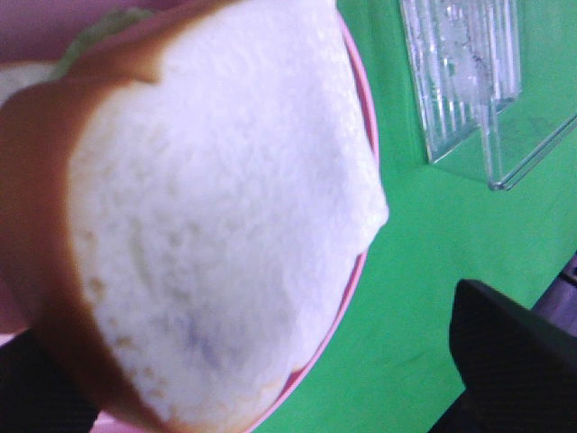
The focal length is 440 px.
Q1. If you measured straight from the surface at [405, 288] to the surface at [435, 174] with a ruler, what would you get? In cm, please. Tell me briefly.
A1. Roughly 8.0 cm in a straight line.

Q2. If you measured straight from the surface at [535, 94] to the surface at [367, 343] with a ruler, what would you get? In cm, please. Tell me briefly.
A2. Roughly 22.2 cm in a straight line.

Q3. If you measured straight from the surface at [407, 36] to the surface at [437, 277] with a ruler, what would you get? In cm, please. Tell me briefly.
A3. Roughly 17.3 cm in a straight line.

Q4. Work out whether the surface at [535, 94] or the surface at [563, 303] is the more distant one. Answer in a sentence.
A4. I think the surface at [563, 303].

